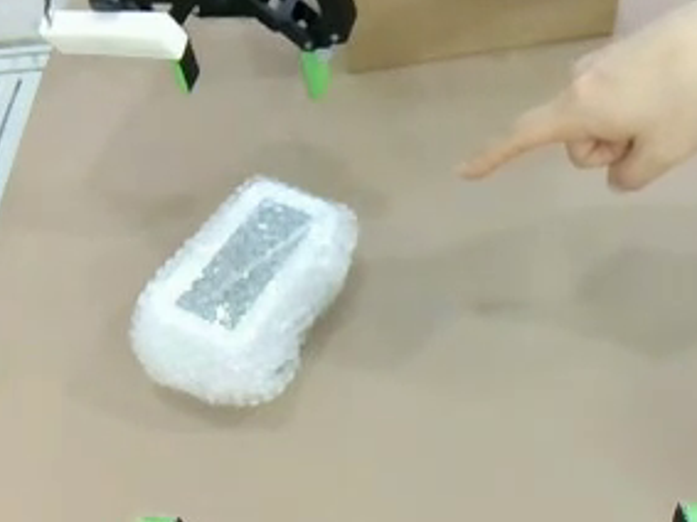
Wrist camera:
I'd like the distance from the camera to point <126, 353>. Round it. around 23 inches
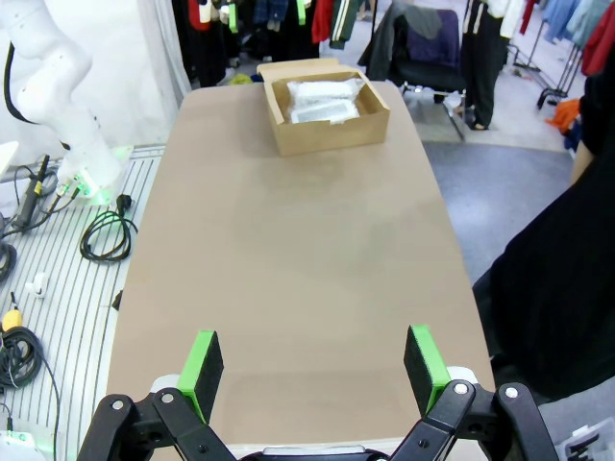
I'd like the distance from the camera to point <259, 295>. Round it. around 21 inches
